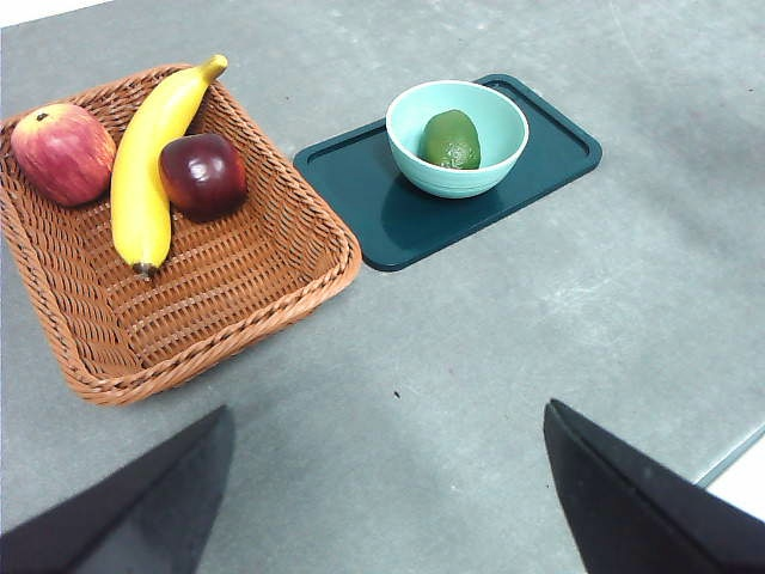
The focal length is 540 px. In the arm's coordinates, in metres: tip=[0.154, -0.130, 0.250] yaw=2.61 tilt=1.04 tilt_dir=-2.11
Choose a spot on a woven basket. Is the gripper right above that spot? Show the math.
Woven basket: at (240, 300)
Where the gripper would land: below the image
Offset right in the image ≈ -0.111 m
Offset up in the image ≈ 0.197 m
Image right, in the arm's axes = (cos(yaw), sin(yaw)) = (cos(2.61), sin(2.61)) = (-0.862, 0.507)
Image up, in the arm's axes = (-sin(yaw), cos(yaw)) = (-0.507, -0.862)
Move = offset right × image right + offset up × image up = -0.111 × (-0.862, 0.507) + 0.197 × (-0.507, -0.862) = (-0.004, -0.226) m
Goal = tip + move = (0.154, -0.130) + (-0.004, -0.226) = (0.150, -0.356) m
Distance to move = √((-0.004)² + (-0.226)²) = 0.226 m
Lined up (within 0.02 m)? 0.226 ≥ 0.02, so no
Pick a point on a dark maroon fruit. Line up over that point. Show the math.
Dark maroon fruit: at (204, 176)
Where the gripper would land: below the image
Offset right in the image ≈ -0.136 m
Offset up in the image ≈ 0.267 m
Image right, in the arm's axes = (cos(yaw), sin(yaw)) = (cos(2.61), sin(2.61)) = (-0.862, 0.507)
Image up, in the arm's axes = (-sin(yaw), cos(yaw)) = (-0.507, -0.862)
Move = offset right × image right + offset up × image up = -0.136 × (-0.862, 0.507) + 0.267 × (-0.507, -0.862) = (-0.018, -0.299) m
Goal = tip + move = (0.154, -0.130) + (-0.018, -0.299) = (0.136, -0.429) m
Distance to move = √((-0.018)² + (-0.299)²) = 0.300 m
Already lined up (within 0.02 m)? 0.300 ≥ 0.02, so no
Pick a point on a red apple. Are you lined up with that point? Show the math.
Red apple: at (63, 151)
Where the gripper would land: below the image
Offset right in the image ≈ -0.241 m
Offset up in the image ≈ 0.281 m
Image right, in the arm's axes = (cos(yaw), sin(yaw)) = (cos(2.61), sin(2.61)) = (-0.862, 0.507)
Image up, in the arm's axes = (-sin(yaw), cos(yaw)) = (-0.507, -0.862)
Move = offset right × image right + offset up × image up = -0.241 × (-0.862, 0.507) + 0.281 × (-0.507, -0.862) = (0.065, -0.364) m
Goal = tip + move = (0.154, -0.130) + (0.065, -0.364) = (0.219, -0.494) m
Distance to move = √(0.065² + (-0.364)²) = 0.370 m
Lined up (within 0.02 m)? 0.370 ≥ 0.02, so no
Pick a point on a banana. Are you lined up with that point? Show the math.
Banana: at (150, 157)
Where the gripper would land: below the image
Offset right in the image ≈ -0.187 m
Offset up in the image ≈ 0.296 m
Image right, in the arm's axes = (cos(yaw), sin(yaw)) = (cos(2.61), sin(2.61)) = (-0.862, 0.507)
Image up, in the arm's axes = (-sin(yaw), cos(yaw)) = (-0.507, -0.862)
Move = offset right × image right + offset up × image up = -0.187 × (-0.862, 0.507) + 0.296 × (-0.507, -0.862) = (0.011, -0.350) m
Goal = tip + move = (0.154, -0.130) + (0.011, -0.350) = (0.165, -0.480) m
Distance to move = √(0.011² + (-0.350)²) = 0.350 m
Lined up (within 0.02 m)? 0.350 ≥ 0.02, so no
